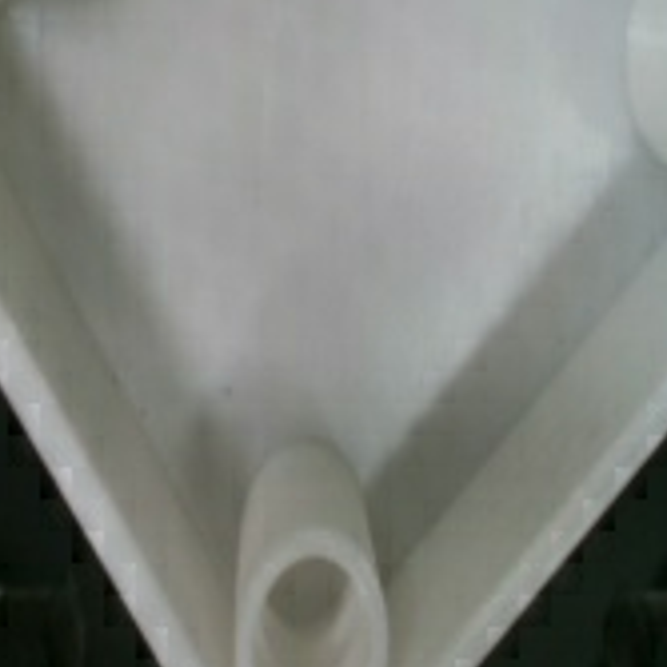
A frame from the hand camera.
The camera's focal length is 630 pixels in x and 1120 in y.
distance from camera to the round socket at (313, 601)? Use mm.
I'd say 166 mm.
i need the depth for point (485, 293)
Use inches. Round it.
Roughly 6 in.
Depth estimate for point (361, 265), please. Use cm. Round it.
Its depth is about 15 cm.
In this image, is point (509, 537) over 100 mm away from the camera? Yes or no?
Yes.
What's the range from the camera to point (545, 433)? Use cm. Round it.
16 cm.
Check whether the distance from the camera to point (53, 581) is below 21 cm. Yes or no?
Yes.
